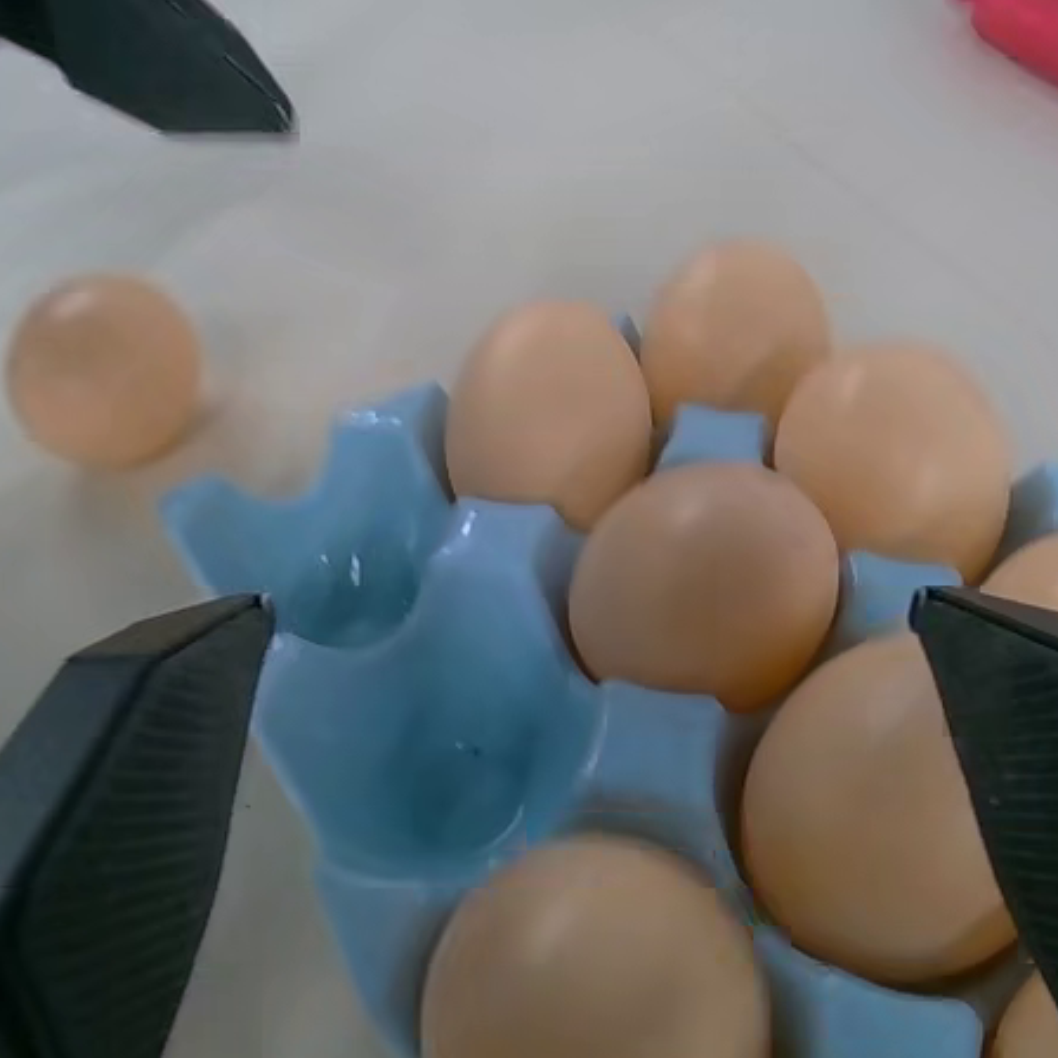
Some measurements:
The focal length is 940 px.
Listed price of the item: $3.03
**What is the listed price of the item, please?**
The listed price of the item is $3.03.

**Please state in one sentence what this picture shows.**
The picture shows brown eggs in a light blue egg tray on a pale surface, with one further egg lying outside the tray and dark gripper fingers at the edges.

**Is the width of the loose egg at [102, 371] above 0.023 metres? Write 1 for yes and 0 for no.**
1

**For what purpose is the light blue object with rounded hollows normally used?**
Holding and storing eggs

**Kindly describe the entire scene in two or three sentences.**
A glossy light blue tray holds several brown eggs, while two of its visible hollows are empty. Another brown egg rests on the pale surface to the left of the tray. Dark gripper fingers extend in from the sides, and part of a bright pink object is visible in the upper right corner.

